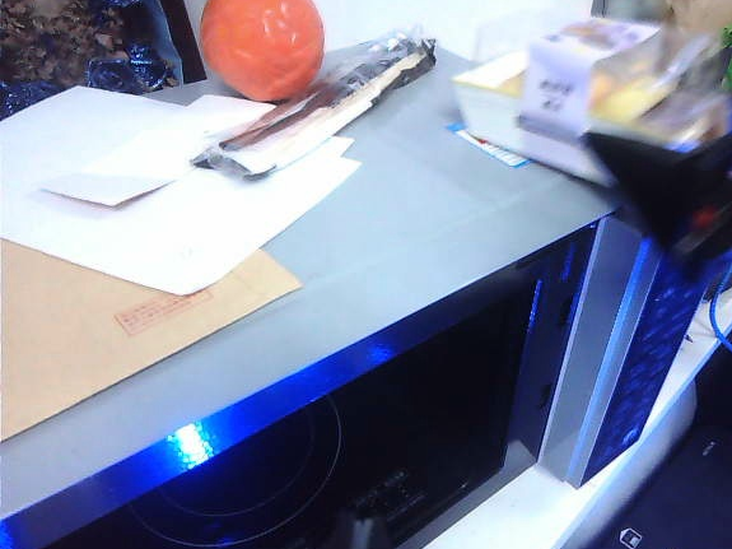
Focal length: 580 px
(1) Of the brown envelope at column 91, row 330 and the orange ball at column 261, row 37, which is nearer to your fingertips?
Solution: The brown envelope is nearer.
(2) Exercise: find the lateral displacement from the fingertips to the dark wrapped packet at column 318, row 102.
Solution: 2.2in to the left to line up with the dark wrapped packet at column 318, row 102.
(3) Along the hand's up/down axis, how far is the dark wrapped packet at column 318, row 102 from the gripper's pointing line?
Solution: Looks like 0.3in up.
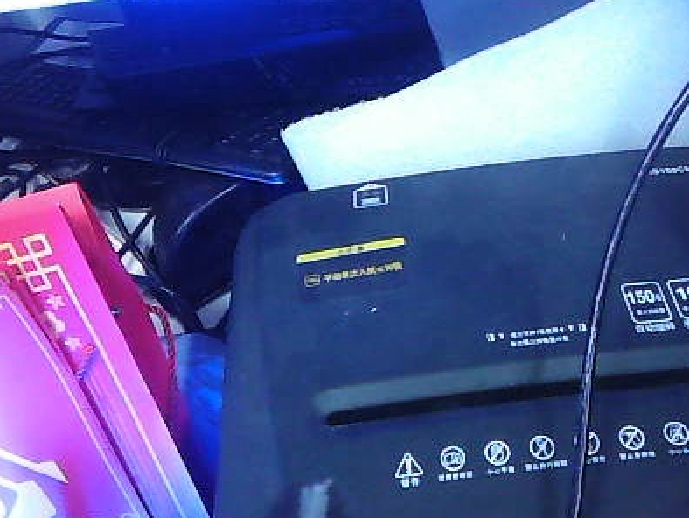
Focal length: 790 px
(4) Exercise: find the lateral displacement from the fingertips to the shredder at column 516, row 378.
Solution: 2.8in to the right to line up with the shredder at column 516, row 378.
